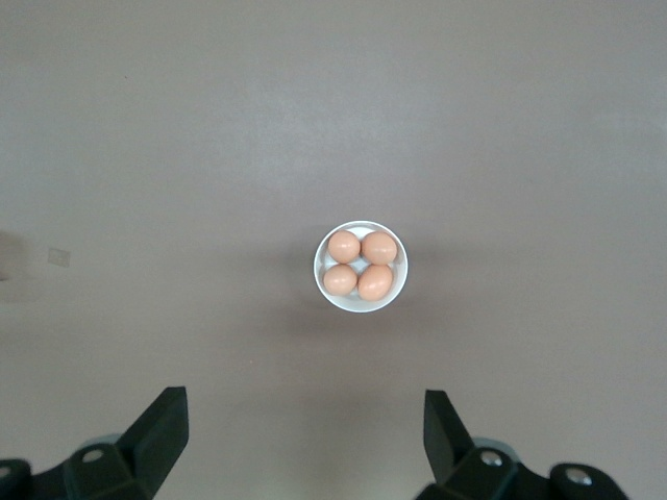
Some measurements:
<question>the white bowl broader than 7.9 cm
Options: No | Yes</question>
<answer>Yes</answer>
<question>What's the brown egg at pixel (x=376, y=280)'s width?
Options: 8.3 cm | 2.1 cm | 4.2 cm</question>
<answer>4.2 cm</answer>
<question>Please check if the topmost egg at pixel (x=344, y=247)'s width goes beyond 2 cm.
Options: Yes | No</question>
<answer>Yes</answer>
